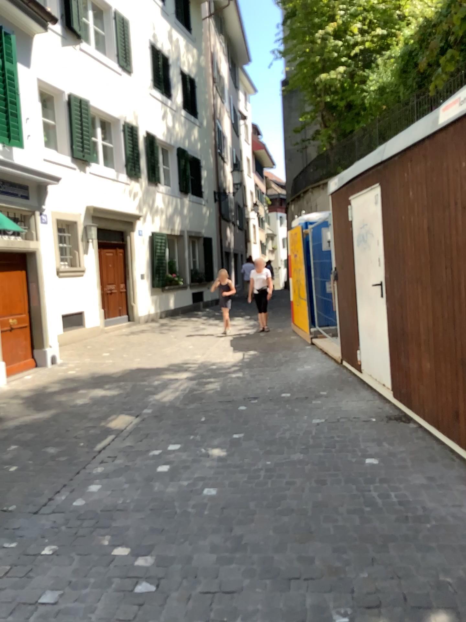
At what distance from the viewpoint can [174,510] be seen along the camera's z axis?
323cm

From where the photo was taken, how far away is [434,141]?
3.53 metres

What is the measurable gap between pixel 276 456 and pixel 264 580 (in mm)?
1524

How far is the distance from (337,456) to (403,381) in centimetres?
110

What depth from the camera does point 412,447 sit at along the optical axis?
3.93 metres

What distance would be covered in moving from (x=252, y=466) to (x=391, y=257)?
7.34ft

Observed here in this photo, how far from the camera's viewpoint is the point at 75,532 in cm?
308

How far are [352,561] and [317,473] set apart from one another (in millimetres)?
1048

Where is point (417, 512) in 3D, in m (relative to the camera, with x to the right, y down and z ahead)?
(1.07, 1.18, 2.96)

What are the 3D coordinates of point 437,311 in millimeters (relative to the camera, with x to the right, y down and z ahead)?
(1470, 13, 3682)

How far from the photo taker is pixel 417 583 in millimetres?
2348

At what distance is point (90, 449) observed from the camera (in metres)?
4.48

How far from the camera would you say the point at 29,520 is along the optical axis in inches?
129

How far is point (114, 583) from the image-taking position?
2.54 metres

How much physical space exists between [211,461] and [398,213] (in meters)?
2.58

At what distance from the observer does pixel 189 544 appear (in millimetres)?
2822

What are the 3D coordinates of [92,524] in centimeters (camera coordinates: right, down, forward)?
(-88, 134, 315)
